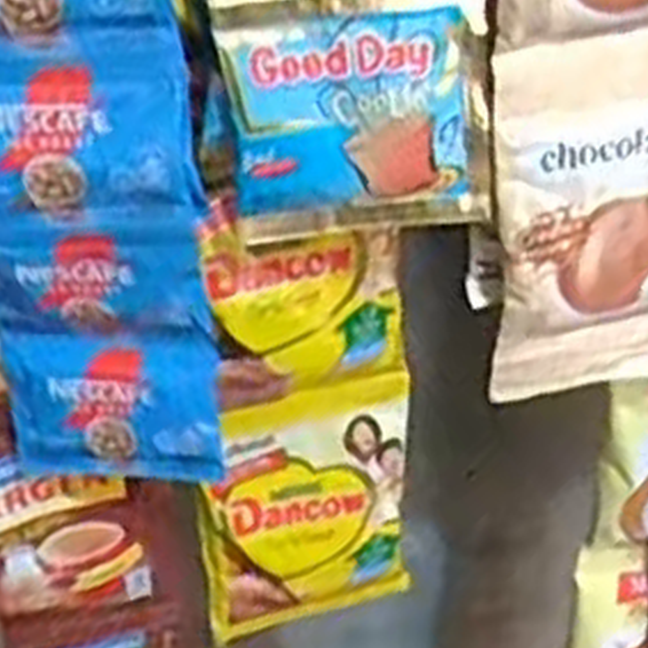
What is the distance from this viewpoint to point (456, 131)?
0.43 m

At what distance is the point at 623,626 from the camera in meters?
0.63

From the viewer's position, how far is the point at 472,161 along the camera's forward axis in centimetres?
43.7

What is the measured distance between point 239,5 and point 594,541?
327mm

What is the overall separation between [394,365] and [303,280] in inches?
2.35

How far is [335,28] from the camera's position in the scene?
1.336 feet

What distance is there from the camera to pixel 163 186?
40.4cm

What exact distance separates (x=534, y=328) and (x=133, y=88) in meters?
0.18

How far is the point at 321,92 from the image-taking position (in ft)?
1.36

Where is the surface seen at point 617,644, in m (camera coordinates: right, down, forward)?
(0.150, 0.164, 0.635)

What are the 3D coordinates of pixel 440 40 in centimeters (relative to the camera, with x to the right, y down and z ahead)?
(3.8, -9.1, 41.4)

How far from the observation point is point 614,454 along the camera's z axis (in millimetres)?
578

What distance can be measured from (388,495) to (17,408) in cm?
16.5

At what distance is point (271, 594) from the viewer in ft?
1.82

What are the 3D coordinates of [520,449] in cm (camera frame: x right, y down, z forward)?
(11.9, 7.6, 75.8)

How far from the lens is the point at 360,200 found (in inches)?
17.19

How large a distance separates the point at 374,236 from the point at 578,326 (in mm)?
87

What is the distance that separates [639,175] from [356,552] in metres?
0.21
